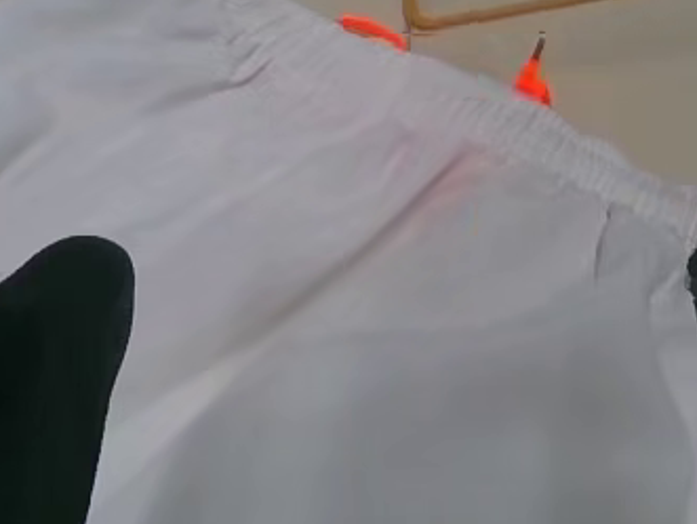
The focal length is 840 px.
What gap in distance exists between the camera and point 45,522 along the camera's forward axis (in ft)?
0.242

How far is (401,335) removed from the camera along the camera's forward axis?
0.692ft

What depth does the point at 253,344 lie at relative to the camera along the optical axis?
0.693 ft

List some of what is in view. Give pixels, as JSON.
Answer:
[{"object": "neon-orange drawstring", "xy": [377, 30]}]

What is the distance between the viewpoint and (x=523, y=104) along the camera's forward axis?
0.266 meters

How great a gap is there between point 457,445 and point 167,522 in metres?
0.065

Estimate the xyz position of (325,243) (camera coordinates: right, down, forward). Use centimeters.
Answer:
(-0.7, -0.5, 23.3)

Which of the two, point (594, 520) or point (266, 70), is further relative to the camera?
point (266, 70)

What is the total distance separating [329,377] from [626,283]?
0.268 ft

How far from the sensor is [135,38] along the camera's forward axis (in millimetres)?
294

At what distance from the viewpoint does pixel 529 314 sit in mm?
213

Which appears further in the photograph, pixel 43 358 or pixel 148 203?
pixel 148 203

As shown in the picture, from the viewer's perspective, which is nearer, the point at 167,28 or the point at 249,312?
the point at 249,312

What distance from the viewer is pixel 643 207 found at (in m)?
0.241

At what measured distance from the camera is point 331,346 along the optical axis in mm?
209

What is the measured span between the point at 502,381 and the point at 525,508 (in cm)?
3.2

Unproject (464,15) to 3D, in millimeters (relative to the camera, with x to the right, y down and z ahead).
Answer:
(44, -95, 315)

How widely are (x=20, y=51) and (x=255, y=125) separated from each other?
0.101 meters
